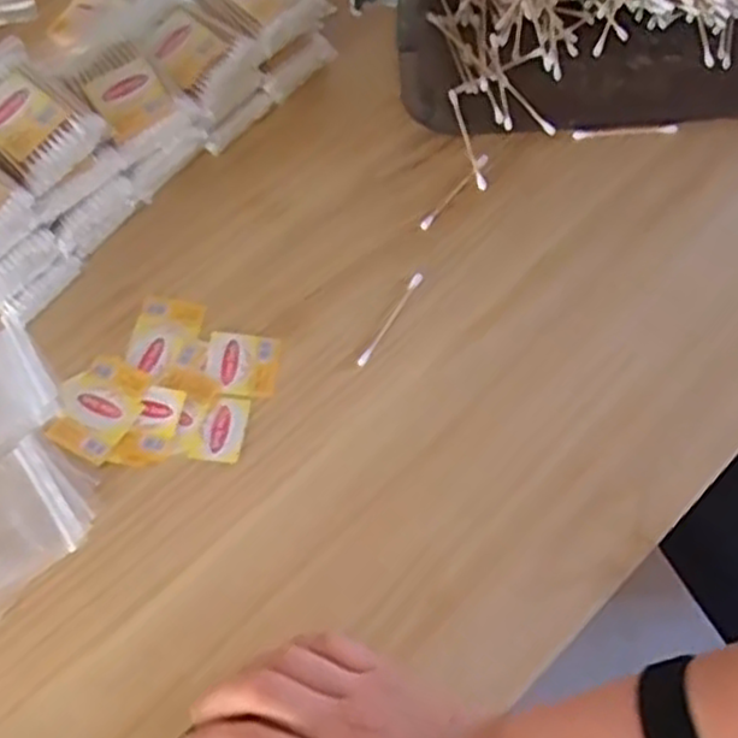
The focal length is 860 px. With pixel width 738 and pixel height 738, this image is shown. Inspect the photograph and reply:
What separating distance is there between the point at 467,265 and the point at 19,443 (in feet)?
0.938

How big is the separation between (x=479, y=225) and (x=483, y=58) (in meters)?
0.125

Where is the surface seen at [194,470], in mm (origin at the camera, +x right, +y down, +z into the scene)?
(-97, 56, 477)

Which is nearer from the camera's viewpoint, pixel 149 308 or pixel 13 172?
pixel 13 172

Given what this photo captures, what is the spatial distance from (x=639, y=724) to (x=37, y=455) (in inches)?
13.16

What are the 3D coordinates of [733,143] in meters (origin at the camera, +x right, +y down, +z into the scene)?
(0.236, -0.146, 0.550)

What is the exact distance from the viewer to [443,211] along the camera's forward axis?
0.551m

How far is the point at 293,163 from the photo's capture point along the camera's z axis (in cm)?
57.1

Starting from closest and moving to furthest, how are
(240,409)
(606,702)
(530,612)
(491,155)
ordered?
(606,702), (530,612), (240,409), (491,155)

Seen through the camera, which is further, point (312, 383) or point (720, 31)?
point (720, 31)

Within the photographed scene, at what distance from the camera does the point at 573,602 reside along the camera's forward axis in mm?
450

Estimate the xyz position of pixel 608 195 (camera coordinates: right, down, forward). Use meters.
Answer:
(0.156, -0.113, 0.555)

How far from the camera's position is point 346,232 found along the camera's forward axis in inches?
21.52

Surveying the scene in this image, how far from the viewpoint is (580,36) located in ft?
1.950

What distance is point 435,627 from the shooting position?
44.0 centimetres

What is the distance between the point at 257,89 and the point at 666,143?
0.269 m

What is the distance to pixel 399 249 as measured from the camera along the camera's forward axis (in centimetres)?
54.2

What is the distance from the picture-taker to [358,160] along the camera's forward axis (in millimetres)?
575

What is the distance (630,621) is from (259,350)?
24.17 inches

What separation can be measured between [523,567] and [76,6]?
0.475 metres

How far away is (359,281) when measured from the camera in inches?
20.68

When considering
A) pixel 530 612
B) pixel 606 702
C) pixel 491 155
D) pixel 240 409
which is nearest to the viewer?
pixel 606 702

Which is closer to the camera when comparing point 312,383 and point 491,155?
point 312,383
